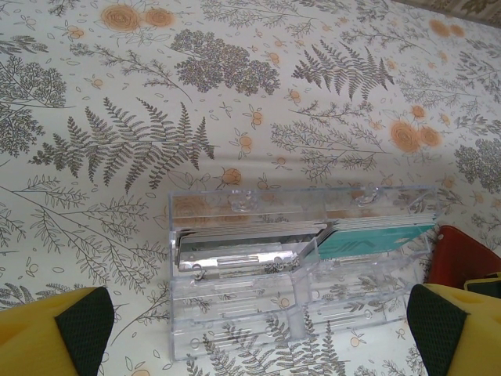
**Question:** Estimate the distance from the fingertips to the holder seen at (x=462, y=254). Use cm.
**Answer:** 32.7 cm

